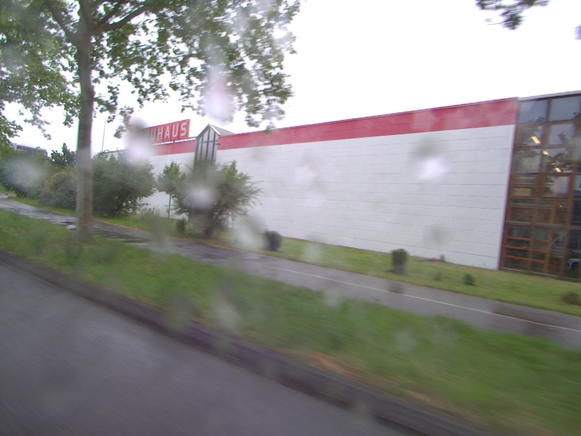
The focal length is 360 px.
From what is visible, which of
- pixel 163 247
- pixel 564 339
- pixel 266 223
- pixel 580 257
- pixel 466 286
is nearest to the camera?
pixel 564 339

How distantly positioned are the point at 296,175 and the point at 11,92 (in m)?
19.0

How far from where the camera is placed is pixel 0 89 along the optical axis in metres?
18.5

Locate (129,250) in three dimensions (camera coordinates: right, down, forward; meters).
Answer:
(-4.67, 0.91, 10.37)

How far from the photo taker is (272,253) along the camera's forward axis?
48.7ft

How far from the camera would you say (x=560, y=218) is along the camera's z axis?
19.8 m

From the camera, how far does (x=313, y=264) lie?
41.8ft

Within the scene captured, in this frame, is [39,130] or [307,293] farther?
[39,130]

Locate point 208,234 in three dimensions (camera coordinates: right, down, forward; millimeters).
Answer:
(-4120, 795, 17949)

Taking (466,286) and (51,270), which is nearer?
(51,270)

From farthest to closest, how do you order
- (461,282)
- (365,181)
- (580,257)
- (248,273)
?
(365,181)
(580,257)
(461,282)
(248,273)

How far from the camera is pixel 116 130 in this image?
14.4m

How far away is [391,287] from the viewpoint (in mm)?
10030

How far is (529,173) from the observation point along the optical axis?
18.5 metres

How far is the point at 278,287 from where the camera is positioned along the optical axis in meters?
6.98

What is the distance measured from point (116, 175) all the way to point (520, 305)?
2159 centimetres

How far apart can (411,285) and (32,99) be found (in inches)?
797

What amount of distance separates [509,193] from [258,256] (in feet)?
46.1

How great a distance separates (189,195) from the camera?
17.6m

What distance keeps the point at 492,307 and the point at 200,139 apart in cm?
3663

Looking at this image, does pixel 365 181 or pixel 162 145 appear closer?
pixel 365 181

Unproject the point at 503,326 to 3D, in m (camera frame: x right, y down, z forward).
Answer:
(4.20, 2.06, 7.03)

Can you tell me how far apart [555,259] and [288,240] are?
1593 centimetres
